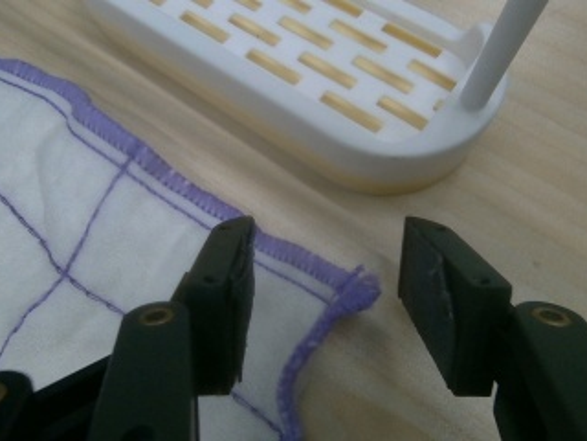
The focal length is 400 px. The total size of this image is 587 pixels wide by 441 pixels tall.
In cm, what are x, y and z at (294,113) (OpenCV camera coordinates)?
(0.0, -3.1, 11.5)

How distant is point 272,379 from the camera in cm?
11.2

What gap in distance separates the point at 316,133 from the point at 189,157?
4.9 centimetres

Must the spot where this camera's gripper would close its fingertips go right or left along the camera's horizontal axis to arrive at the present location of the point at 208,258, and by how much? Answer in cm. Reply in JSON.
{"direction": "left", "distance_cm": 2.5}

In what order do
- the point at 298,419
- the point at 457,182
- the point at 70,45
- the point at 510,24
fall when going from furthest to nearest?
1. the point at 70,45
2. the point at 457,182
3. the point at 298,419
4. the point at 510,24

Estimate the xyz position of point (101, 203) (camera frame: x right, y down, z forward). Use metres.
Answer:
(-0.065, -0.006, 0.134)

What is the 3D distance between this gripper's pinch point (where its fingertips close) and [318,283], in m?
0.015

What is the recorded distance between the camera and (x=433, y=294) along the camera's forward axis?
0.267 feet

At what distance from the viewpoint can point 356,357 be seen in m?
0.113

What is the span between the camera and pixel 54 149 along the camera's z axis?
142 mm

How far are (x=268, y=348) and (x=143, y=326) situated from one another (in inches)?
2.28

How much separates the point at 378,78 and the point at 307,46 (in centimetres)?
2.8

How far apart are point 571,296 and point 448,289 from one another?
2.62 inches

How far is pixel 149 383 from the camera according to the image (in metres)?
0.052

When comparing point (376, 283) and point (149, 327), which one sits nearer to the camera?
point (149, 327)

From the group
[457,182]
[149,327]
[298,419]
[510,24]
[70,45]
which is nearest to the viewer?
[149,327]

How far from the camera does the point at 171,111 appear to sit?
14.6 cm

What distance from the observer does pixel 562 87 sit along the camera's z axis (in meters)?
0.142

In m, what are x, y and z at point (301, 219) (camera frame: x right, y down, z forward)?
(0.003, 0.000, 0.129)

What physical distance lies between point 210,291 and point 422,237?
4.7 centimetres

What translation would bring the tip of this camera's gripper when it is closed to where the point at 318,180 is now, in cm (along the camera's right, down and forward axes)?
(0.0, -2.0, 2.1)

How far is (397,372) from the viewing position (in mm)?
111

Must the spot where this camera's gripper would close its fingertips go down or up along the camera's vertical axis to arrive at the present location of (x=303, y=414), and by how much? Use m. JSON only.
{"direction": "down", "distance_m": 0.046}

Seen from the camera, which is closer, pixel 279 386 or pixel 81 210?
pixel 279 386

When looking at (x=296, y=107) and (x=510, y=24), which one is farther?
(x=296, y=107)

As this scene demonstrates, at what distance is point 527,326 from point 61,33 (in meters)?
0.190

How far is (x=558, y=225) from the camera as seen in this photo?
0.407 feet
